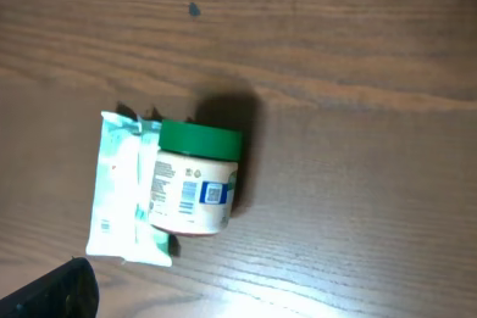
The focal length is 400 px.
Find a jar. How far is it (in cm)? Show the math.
Position in the image: (197, 163)
Endpoints: (185, 234), (203, 126)
Size in pixels = √((203 - 185)² + (234 - 126)²) = 109 px
True size ≈ 8.2 cm
Distance from the camera = focal length · true size / size in pixels = 400 · 8.2 / 109 = 30.1 cm
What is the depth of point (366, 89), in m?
0.330
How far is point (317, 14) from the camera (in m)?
0.343
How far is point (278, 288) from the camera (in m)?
0.339
